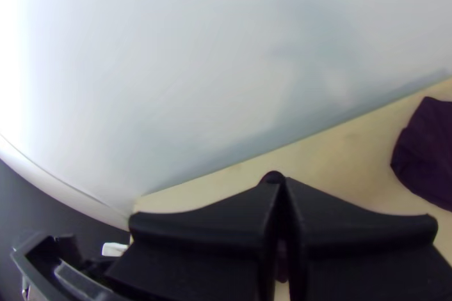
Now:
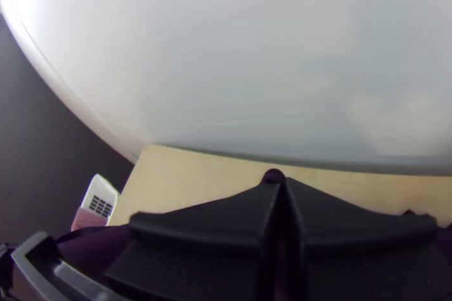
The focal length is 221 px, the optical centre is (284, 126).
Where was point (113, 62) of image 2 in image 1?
[96, 144]
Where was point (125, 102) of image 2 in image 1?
[110, 170]
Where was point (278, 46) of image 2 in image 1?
[183, 102]
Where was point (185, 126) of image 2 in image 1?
[157, 171]
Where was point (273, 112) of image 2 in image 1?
[200, 139]
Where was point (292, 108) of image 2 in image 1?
[208, 132]
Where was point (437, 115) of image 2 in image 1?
[287, 100]
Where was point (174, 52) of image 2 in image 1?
[133, 124]
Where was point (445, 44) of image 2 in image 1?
[257, 64]
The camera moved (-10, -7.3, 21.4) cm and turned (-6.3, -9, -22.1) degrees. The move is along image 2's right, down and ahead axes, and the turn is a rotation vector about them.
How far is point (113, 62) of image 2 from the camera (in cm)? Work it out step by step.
In image 1: (96, 144)
Lens distortion: too large to triangulate
Depth by eye ≈ 35.3 cm
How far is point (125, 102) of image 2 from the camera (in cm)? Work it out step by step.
In image 1: (110, 170)
Lens distortion: too large to triangulate
Depth by eye ≈ 48.0 cm
